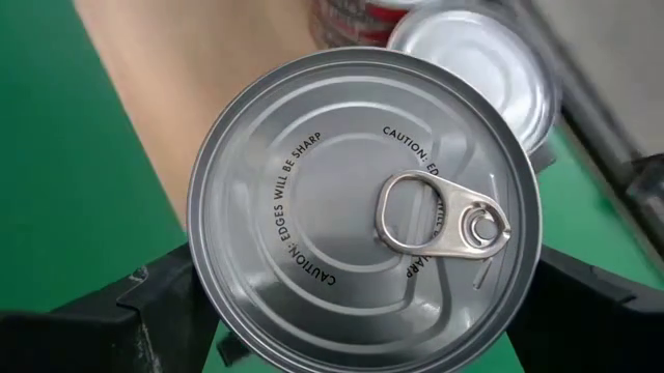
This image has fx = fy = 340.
Query: How far the fingers are from the silver tin at pixel 364,207? Give it in millimeters. Leave out the unit.
Result: 33
